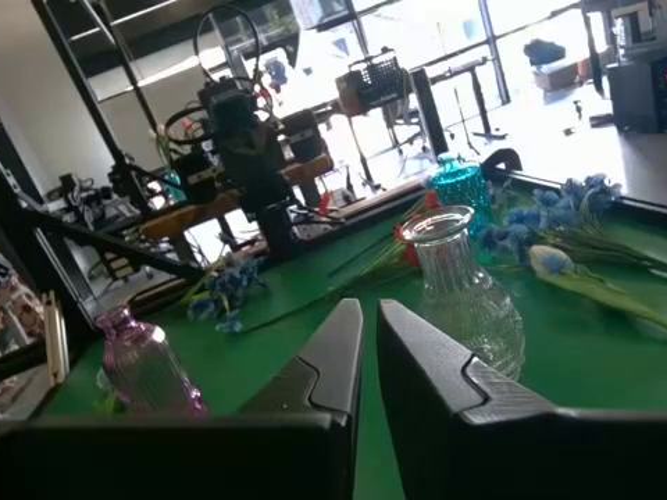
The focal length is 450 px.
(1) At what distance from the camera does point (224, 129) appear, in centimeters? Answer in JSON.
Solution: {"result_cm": 58.1}
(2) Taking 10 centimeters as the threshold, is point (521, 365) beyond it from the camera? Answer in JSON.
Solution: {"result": true}
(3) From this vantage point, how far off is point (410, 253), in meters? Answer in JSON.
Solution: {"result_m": 0.543}
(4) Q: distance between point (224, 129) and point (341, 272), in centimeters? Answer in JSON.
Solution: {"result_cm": 24.5}
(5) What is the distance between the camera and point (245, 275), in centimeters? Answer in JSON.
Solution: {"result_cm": 65.9}
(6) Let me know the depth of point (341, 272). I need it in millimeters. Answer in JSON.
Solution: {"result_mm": 631}
